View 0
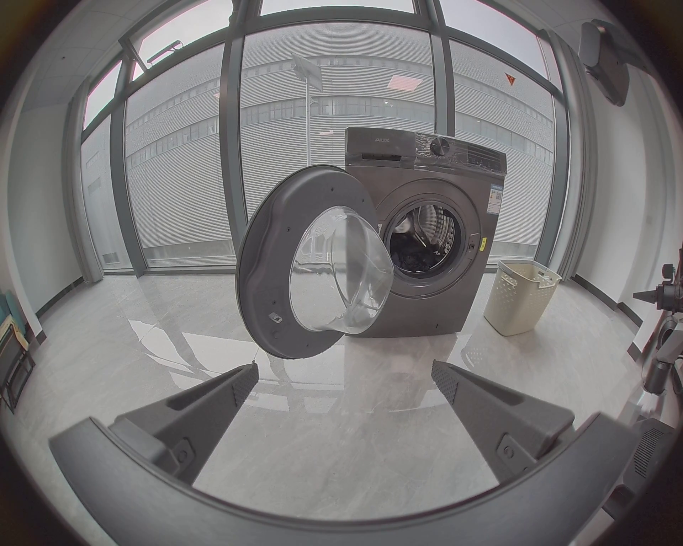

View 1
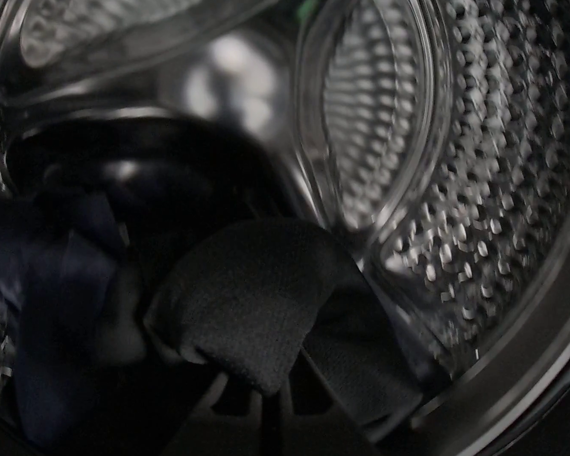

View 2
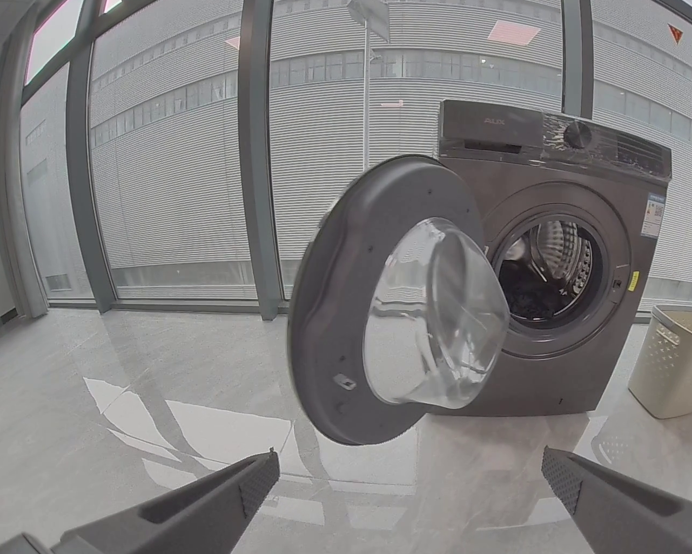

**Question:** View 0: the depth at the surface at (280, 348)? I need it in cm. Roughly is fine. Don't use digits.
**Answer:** Thirty-three centimetres.

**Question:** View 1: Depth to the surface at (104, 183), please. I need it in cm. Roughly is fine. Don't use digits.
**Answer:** Sixteen centimetres.

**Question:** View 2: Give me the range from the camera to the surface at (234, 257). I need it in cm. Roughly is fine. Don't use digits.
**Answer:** One hundred fifty-eight centimetres.

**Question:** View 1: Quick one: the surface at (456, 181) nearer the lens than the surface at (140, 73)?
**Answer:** No.

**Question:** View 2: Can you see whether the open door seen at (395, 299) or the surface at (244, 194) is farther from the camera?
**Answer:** The surface at (244, 194).

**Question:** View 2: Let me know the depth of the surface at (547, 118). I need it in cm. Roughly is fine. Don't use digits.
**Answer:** Forty-five centimetres.

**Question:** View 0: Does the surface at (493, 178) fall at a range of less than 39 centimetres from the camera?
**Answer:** No.

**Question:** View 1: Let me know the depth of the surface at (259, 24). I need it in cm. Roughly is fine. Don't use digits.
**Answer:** Twelve centimetres.

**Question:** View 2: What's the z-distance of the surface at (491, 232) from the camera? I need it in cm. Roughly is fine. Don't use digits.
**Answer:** Fifty-six centimetres.

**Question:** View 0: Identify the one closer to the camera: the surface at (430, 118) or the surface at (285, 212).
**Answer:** The surface at (285, 212).

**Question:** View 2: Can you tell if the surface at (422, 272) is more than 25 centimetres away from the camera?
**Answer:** Yes.

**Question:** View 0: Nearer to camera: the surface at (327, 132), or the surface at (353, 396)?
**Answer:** The surface at (353, 396).

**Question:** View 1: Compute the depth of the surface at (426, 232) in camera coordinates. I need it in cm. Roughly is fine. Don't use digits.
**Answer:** Twenty-three centimetres.

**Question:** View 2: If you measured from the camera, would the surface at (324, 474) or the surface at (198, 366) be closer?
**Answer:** The surface at (324, 474).

